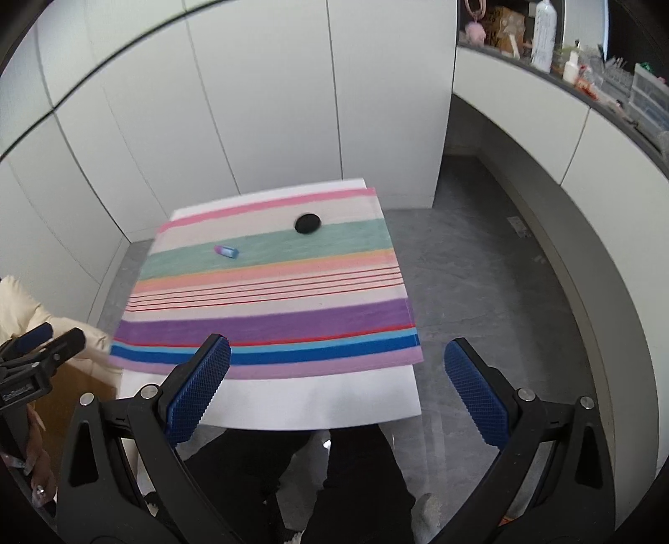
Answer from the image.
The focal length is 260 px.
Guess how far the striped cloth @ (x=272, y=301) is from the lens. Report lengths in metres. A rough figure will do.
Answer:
0.43 m.
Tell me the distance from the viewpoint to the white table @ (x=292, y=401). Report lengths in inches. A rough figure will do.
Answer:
13 in.
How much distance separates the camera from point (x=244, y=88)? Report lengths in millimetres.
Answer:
712 mm.
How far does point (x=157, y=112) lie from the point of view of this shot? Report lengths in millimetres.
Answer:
704 mm.
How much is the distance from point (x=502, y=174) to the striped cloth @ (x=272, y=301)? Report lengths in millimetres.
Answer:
1538 mm.
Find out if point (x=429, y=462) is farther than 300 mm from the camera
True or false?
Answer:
True.
